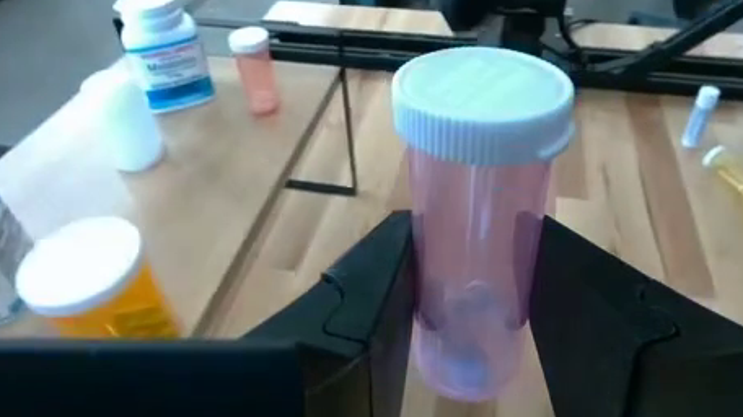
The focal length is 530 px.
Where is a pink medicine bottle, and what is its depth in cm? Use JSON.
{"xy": [474, 232], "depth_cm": 8.5}
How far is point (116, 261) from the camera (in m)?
0.210
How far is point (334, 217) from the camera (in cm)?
51.7
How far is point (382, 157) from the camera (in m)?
0.586
